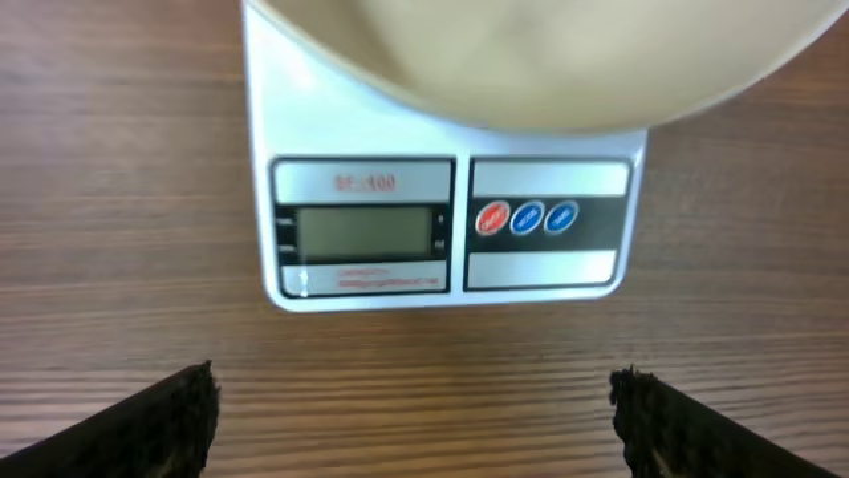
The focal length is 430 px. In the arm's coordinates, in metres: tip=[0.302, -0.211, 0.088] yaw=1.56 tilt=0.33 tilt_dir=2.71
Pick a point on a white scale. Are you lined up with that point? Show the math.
White scale: pixel (397, 227)
Going straight down, the gripper lands at: (394, 293)
Offset right in the picture ≈ 0.001 m
Offset up in the picture ≈ 0.027 m
Picture right, in the arm's axes = (cos(yaw), sin(yaw)) = (cos(1.56), sin(1.56)) = (0.011, 1.000)
Picture up, in the arm's axes = (-sin(yaw), cos(yaw)) = (-1.000, 0.011)
Move = offset right × picture right + offset up × picture up = 0.001 × (0.011, 1.000) + 0.027 × (-1.000, 0.011) = (-0.027, 0.001) m
Goal = tip + move = (0.302, -0.211) + (-0.027, 0.001) = (0.275, -0.210) m
Distance to move = √((-0.027)² + 0.001²) = 0.027 m
Lined up (within 0.02 m)? 0.027 ≥ 0.02, so no
